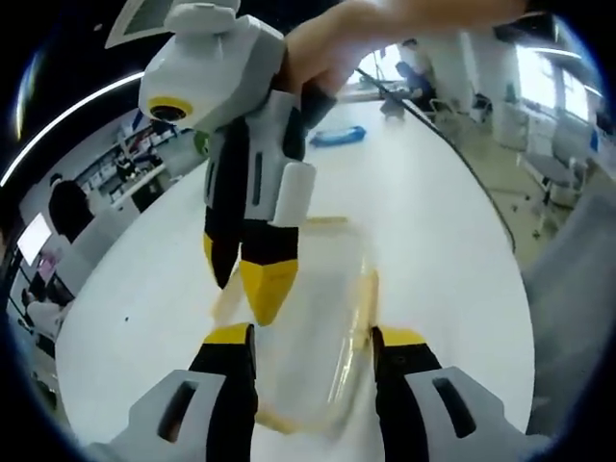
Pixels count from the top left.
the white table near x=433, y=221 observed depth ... 10 inches
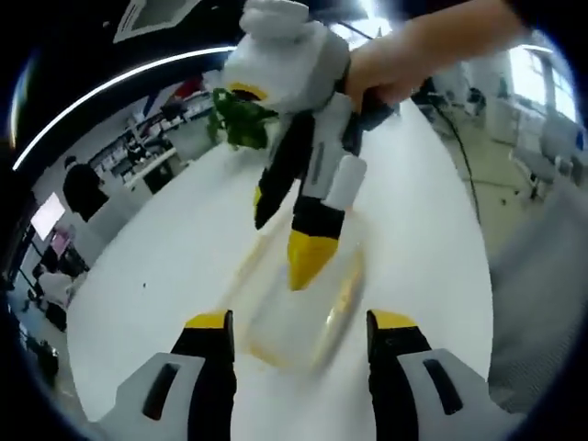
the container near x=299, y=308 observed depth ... 9 inches
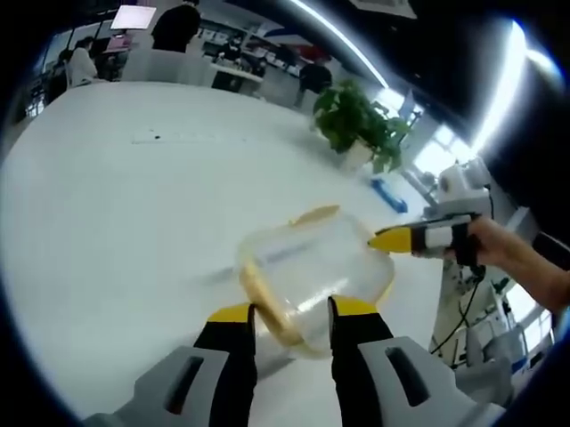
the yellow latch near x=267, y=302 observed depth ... 4 inches
